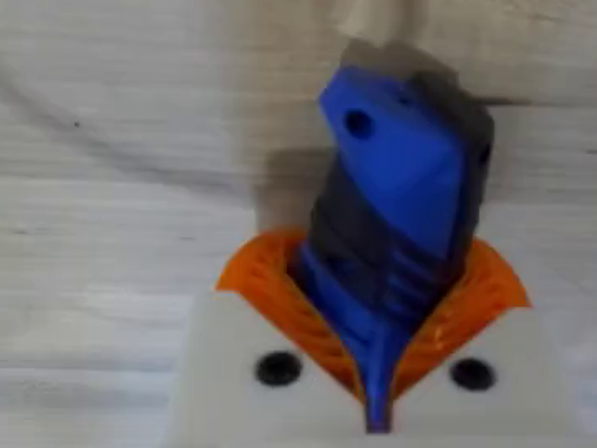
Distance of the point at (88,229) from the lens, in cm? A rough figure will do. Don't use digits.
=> twenty-one centimetres
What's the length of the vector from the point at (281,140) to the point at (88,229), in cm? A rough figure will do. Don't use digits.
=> seven centimetres
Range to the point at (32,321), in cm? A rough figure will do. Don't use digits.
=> twenty-four centimetres
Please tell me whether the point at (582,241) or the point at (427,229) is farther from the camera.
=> the point at (582,241)
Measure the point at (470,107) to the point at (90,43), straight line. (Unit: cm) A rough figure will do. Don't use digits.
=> eleven centimetres
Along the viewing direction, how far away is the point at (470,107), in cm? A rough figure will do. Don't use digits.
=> eighteen centimetres
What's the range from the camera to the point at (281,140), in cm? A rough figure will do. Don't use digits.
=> nineteen centimetres
